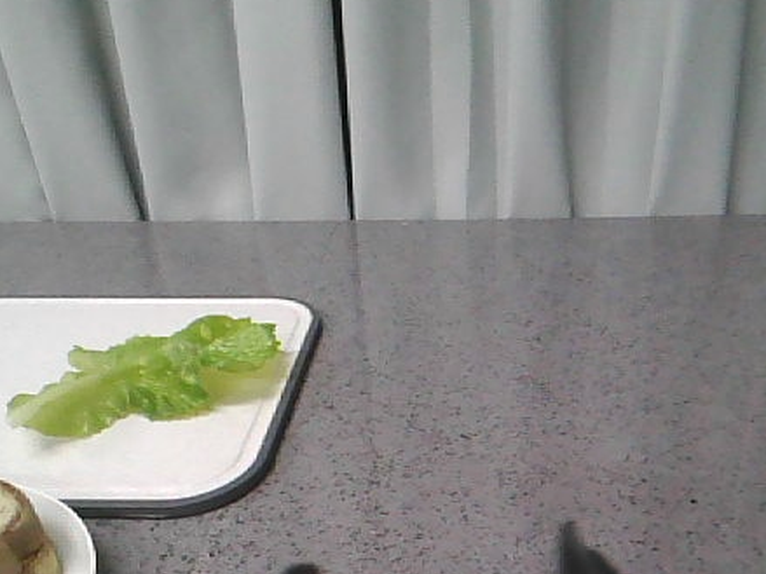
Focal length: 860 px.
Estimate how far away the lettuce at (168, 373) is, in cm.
46.8
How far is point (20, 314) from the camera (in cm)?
62.1
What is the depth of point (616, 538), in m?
0.404
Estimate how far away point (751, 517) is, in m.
0.414
